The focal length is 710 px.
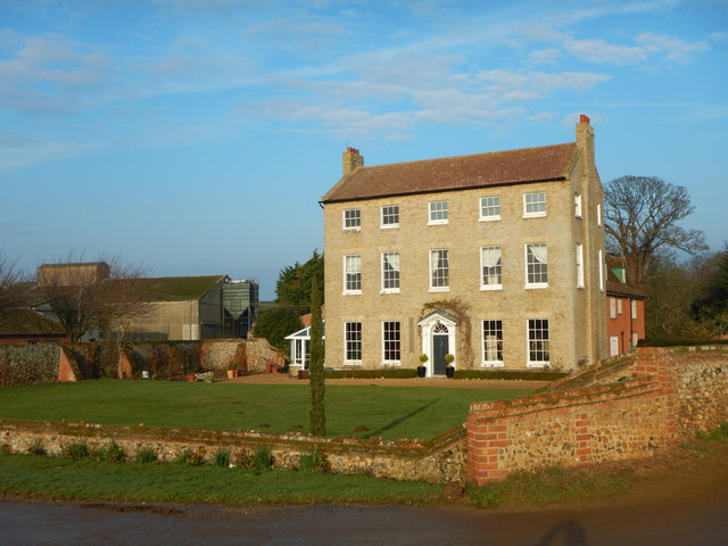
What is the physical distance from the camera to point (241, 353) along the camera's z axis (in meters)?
44.1

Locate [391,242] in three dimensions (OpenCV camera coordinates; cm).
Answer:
(148, -160, 3759)

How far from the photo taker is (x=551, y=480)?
10266 millimetres

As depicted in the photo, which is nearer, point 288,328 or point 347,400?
point 347,400

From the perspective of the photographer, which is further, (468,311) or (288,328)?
(288,328)

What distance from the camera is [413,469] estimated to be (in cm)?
1175

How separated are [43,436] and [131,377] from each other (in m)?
23.2

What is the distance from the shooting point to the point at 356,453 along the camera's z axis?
1223 cm

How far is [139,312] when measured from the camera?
41.9 meters

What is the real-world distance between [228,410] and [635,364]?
13144mm

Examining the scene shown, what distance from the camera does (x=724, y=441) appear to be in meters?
12.3

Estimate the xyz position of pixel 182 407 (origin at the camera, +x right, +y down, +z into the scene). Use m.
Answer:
(-5.85, 4.35, 22.89)

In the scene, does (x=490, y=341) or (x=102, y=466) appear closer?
(x=102, y=466)

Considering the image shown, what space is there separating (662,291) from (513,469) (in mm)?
48189

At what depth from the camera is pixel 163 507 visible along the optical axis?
33.8 ft

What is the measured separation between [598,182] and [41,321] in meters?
37.2

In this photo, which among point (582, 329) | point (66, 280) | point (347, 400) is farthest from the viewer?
point (66, 280)

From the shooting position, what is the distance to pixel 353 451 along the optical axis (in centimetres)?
1230

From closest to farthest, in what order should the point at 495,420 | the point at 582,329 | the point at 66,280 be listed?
the point at 495,420, the point at 582,329, the point at 66,280

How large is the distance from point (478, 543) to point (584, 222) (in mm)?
29293

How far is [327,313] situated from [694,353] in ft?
89.4

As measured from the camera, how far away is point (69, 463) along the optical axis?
14.0 metres

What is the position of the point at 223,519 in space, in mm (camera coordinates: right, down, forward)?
(-1907, 3343, 9633)
